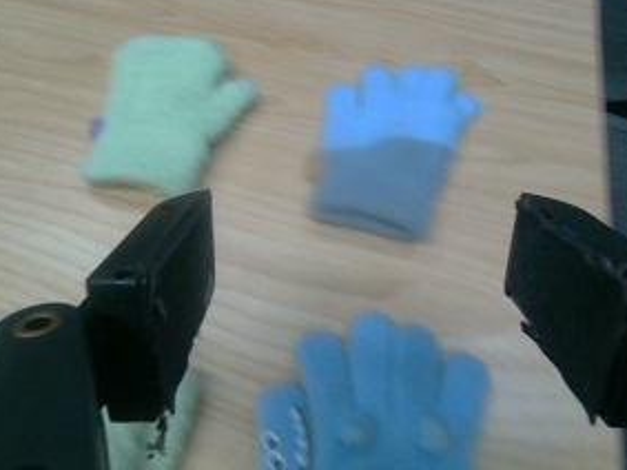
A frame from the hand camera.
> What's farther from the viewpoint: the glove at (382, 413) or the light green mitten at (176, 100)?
The light green mitten.
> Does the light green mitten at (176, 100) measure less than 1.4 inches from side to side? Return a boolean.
False
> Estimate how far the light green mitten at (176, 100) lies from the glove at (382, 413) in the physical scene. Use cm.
approx 18.7 centimeters
